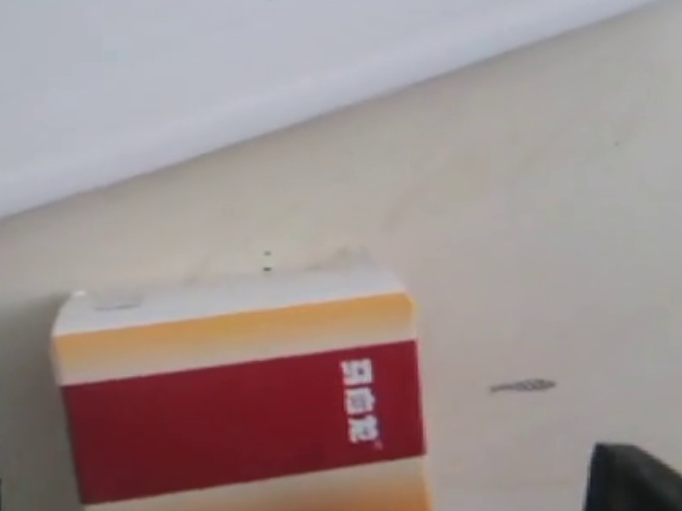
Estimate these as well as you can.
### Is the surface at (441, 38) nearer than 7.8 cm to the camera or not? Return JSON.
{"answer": false}

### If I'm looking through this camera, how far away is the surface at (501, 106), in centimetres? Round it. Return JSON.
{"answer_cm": 17}

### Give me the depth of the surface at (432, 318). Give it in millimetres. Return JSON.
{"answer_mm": 171}

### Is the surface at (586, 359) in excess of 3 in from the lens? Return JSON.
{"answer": true}

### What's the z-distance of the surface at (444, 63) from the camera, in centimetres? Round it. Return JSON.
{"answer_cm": 16}

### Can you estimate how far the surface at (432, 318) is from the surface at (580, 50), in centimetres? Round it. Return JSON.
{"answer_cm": 6}

